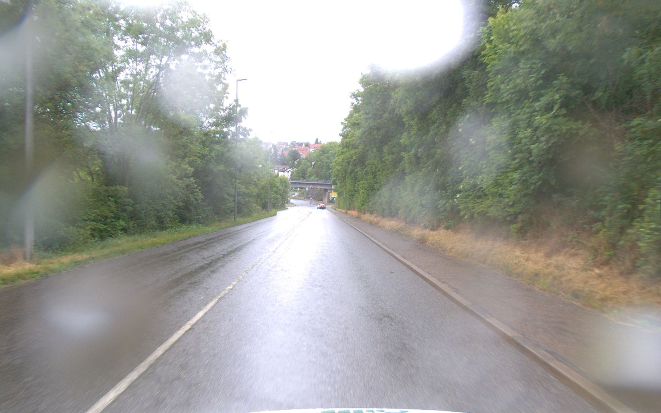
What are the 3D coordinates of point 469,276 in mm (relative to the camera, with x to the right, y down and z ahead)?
(2820, 1472, 11701)

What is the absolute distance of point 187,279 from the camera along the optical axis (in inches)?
443

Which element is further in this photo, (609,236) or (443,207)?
(443,207)

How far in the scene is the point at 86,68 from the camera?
13973 millimetres

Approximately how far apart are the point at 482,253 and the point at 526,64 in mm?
5264

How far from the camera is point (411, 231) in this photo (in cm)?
2822

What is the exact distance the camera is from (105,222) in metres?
21.9

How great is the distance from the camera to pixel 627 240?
379 inches

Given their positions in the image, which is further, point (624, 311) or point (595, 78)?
point (595, 78)

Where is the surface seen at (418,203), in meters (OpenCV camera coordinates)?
(4.52, 0.01, 30.38)

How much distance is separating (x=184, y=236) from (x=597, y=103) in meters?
16.4

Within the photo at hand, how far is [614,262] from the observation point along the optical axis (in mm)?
10212

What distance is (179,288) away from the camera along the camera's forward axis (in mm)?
10092

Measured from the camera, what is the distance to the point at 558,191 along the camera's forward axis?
48.4 ft

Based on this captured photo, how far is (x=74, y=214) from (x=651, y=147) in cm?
1554

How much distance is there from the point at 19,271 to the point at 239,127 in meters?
28.6

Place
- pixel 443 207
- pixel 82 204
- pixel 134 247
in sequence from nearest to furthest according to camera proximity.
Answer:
pixel 134 247
pixel 82 204
pixel 443 207

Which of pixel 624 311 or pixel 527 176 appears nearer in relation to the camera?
pixel 624 311

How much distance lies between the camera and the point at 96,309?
7.87m

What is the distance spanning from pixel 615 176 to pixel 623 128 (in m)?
2.12

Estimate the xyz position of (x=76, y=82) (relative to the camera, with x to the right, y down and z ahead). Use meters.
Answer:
(-6.80, -3.01, 14.57)

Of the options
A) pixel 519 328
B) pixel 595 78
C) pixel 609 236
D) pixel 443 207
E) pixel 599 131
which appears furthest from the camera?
pixel 443 207

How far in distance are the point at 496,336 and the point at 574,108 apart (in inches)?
258
